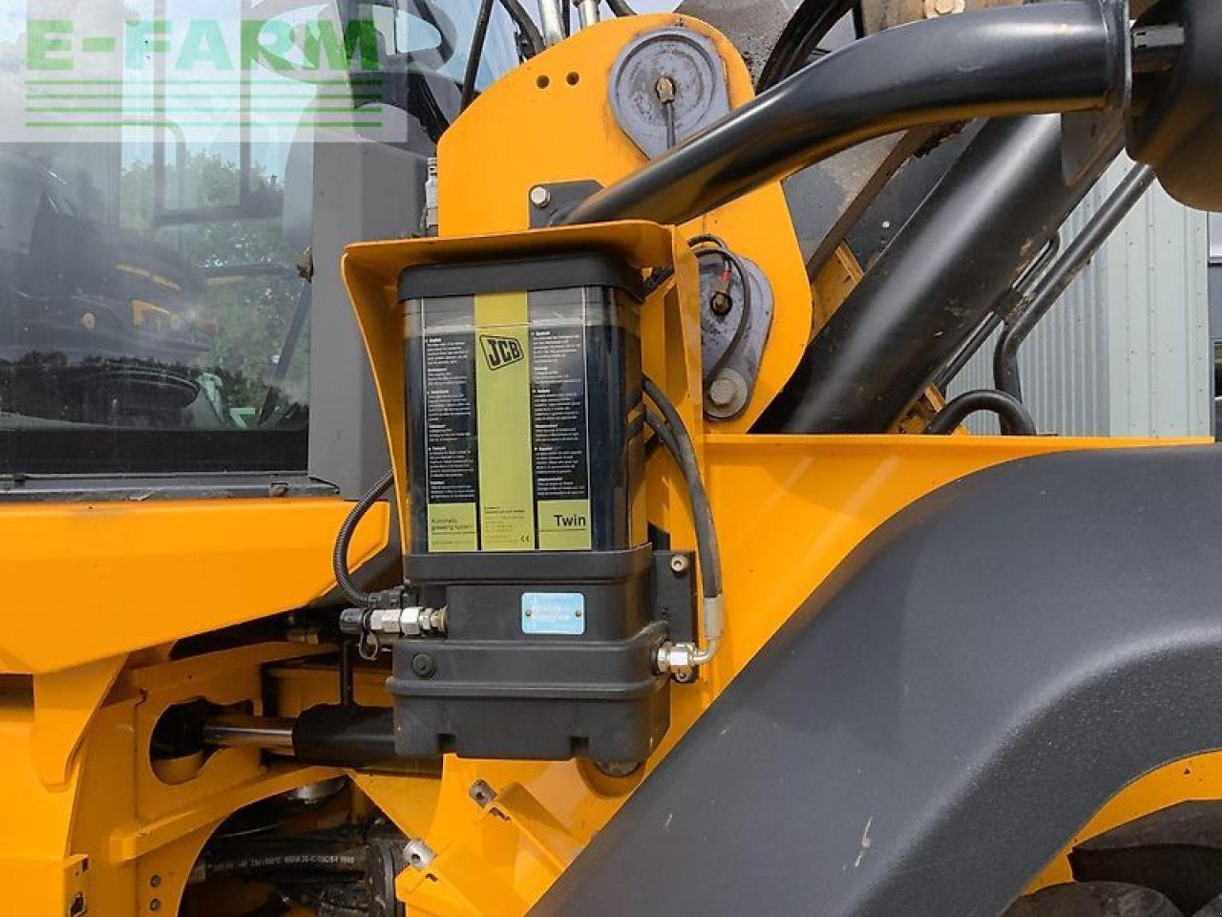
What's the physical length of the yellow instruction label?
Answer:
Approximately 0.202m.
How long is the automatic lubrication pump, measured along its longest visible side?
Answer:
Approximately 0.399m.
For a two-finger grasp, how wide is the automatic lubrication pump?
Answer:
Approximately 0.238m.
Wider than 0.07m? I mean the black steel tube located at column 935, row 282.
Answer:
Yes.
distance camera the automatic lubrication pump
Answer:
Approximately 1.013m.
